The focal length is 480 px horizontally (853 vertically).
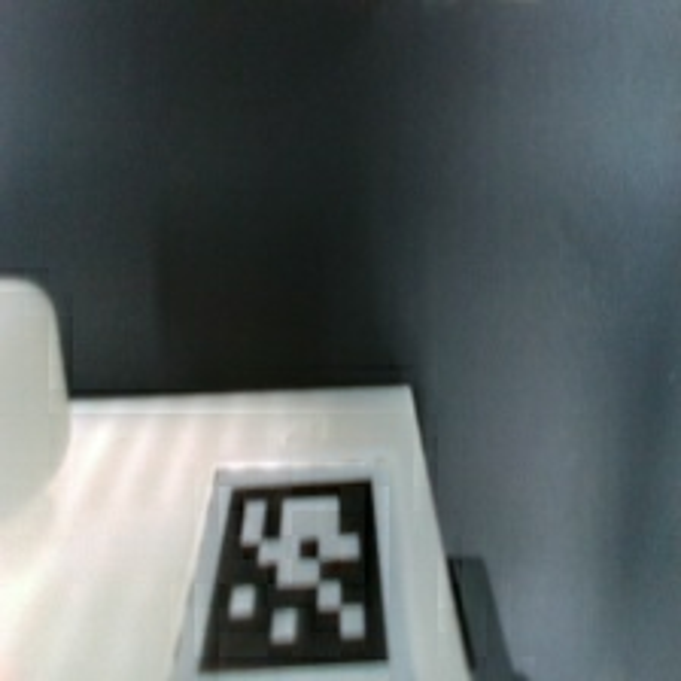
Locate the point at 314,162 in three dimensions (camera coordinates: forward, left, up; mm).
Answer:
(76, 5, 15)

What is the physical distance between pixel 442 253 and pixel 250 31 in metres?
0.04

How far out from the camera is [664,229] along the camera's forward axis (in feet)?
0.26

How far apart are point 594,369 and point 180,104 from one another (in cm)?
7.4

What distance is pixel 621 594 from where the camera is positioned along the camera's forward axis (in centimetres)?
9.5

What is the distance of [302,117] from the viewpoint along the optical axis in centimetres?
7.5

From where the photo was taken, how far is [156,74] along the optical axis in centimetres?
7.3

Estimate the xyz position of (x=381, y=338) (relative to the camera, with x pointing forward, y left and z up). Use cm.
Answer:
(8.3, -0.6, 0.0)

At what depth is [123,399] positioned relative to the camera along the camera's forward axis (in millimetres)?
85

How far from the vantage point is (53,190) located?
0.08m

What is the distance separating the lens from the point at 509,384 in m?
0.09

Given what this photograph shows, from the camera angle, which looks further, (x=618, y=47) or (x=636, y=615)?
(x=636, y=615)

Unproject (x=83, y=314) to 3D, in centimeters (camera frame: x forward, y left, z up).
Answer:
(8.1, 4.4, 0.2)

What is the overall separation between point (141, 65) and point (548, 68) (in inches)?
2.44

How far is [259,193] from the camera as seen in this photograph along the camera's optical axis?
0.253ft

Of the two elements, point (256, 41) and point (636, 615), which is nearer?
point (256, 41)

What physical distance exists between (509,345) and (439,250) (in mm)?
16

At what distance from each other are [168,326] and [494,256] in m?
0.06

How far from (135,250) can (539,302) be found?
0.222ft

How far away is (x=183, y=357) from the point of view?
3.26 inches
